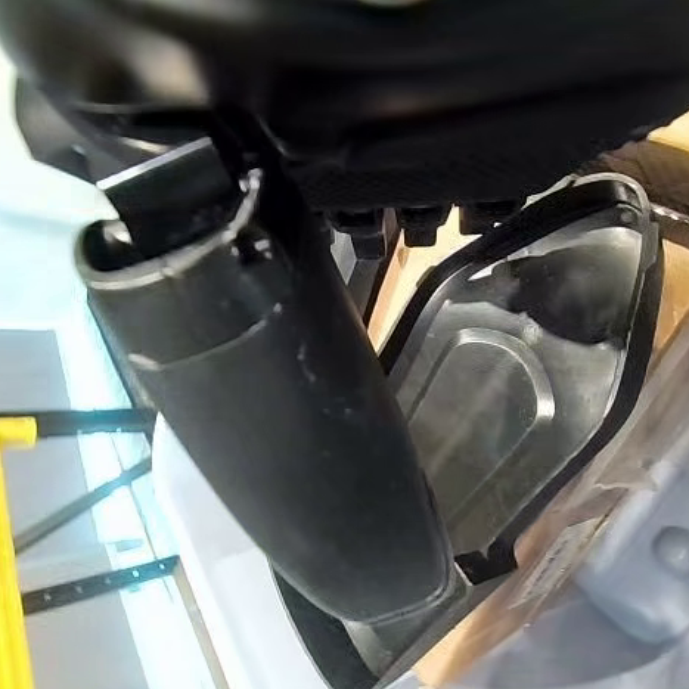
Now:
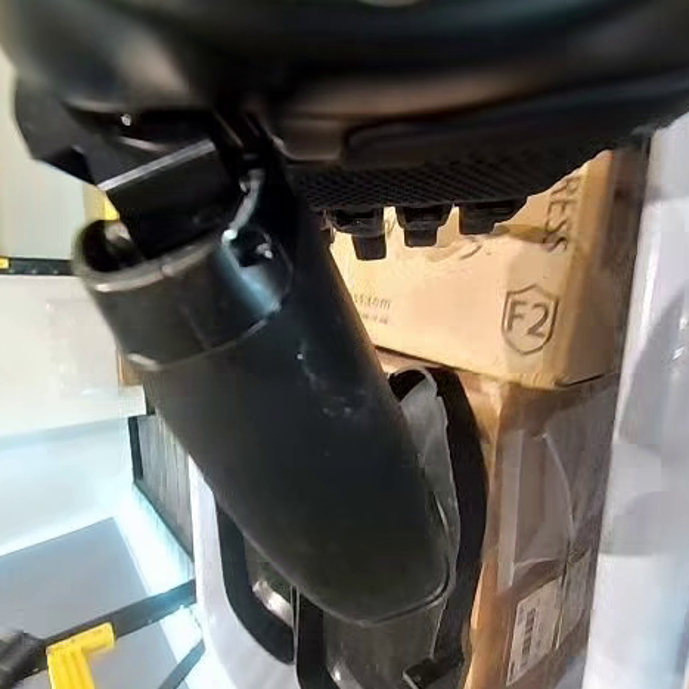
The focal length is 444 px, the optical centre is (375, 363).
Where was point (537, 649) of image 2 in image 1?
[546, 581]
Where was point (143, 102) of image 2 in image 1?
on the gripper
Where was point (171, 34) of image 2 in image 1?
on the gripper
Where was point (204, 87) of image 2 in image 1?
on the gripper
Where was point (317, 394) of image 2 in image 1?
on the gripper
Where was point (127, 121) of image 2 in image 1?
on the gripper
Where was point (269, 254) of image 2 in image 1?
on the gripper
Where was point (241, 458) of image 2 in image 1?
on the gripper
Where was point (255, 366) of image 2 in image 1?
on the gripper
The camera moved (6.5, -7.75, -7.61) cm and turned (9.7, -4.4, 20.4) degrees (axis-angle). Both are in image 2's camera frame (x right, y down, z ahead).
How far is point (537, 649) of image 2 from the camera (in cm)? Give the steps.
In image 1: (546, 581)
Lens distortion: small
Without the rotation = (546, 581) rotated by (-9.7, 4.4, -20.4) degrees = (694, 600)
Shift in x = 694 - 537 = 157 px
Pixels from centre = 694 - 375 = 319 px
Depth = (focal length · move right - pixels from centre · move ahead) / shift = (444 · 6.5 - 319 · (-7.61)) / 157 = (2886 - (-2427.59)) / 157 = 5313.59 / 157 = 33.8 cm
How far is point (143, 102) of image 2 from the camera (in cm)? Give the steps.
In image 1: it moves with the camera, so can't triangulate
Estimated depth ≈ 4.8 cm
